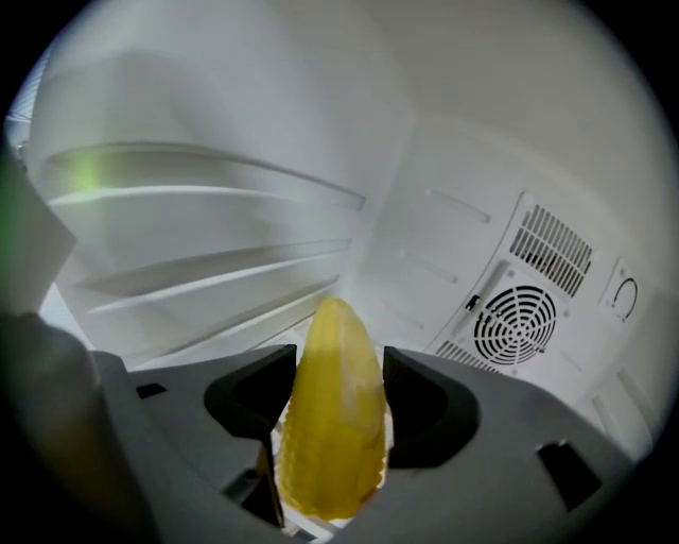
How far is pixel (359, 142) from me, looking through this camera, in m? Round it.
Depth: 0.09 metres.
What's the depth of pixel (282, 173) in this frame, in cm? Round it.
Somewhere near 7 centimetres.
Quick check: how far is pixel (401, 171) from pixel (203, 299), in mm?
173 millimetres
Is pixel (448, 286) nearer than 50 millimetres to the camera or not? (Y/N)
N
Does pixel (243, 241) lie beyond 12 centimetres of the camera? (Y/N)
N
